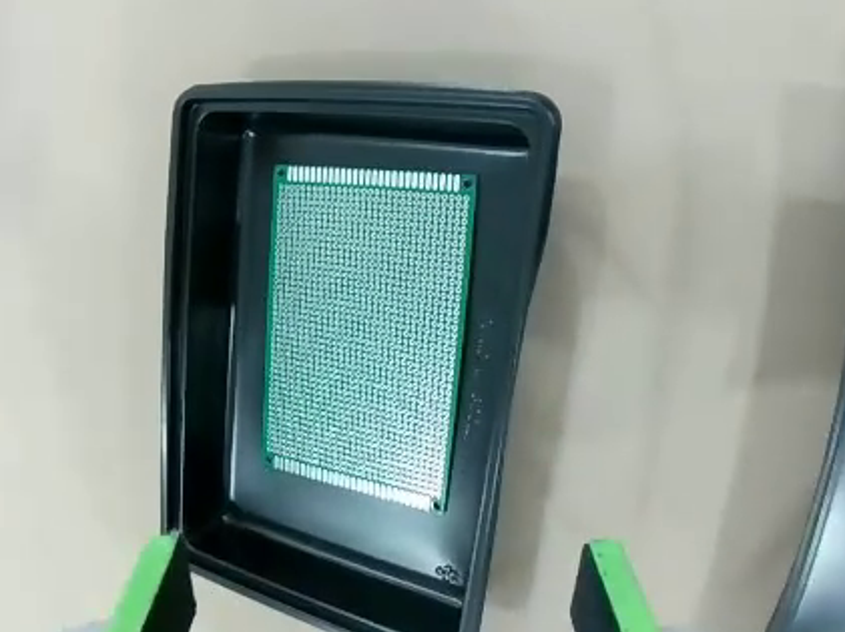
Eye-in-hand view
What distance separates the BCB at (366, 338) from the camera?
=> I'd say 25.9 centimetres.
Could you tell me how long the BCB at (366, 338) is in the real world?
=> About 12.2 centimetres.
